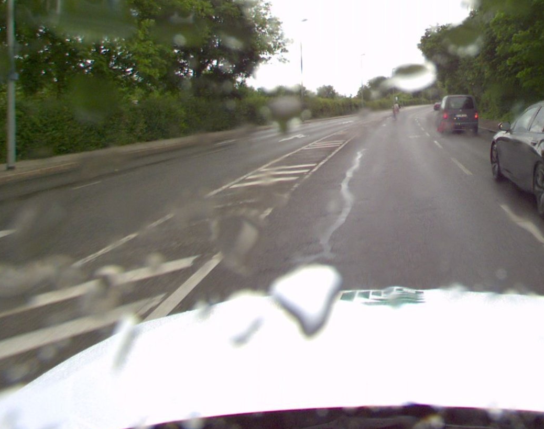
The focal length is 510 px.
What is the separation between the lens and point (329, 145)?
16.1 meters

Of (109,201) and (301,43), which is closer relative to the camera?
(109,201)

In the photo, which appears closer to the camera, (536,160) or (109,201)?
(536,160)

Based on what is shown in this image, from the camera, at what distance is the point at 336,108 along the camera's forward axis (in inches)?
2825

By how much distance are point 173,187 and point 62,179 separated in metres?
4.01

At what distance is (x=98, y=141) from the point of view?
71.8 ft

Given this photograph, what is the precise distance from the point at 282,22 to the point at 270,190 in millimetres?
31294

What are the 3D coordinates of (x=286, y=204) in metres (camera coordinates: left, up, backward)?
(-0.24, 0.14, -7.25)

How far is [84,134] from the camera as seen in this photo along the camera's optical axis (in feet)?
68.3

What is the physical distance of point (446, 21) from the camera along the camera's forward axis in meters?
48.2

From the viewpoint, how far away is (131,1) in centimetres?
2388

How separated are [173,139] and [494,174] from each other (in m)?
18.4

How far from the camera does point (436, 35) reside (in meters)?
47.5

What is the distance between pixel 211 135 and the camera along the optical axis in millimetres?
27466

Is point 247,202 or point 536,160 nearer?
point 536,160

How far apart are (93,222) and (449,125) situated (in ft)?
63.0

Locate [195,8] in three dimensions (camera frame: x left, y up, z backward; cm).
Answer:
(420, 1102, -2752)

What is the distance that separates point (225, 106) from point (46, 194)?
25.1m

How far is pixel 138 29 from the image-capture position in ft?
68.6

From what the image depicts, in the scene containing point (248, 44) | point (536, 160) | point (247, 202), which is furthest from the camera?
point (248, 44)

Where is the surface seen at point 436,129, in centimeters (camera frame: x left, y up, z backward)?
(-750, 366, -2219)

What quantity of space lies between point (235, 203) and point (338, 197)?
1501mm

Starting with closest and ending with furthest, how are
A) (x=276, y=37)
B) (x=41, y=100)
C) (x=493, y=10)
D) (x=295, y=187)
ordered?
(x=295, y=187), (x=41, y=100), (x=493, y=10), (x=276, y=37)
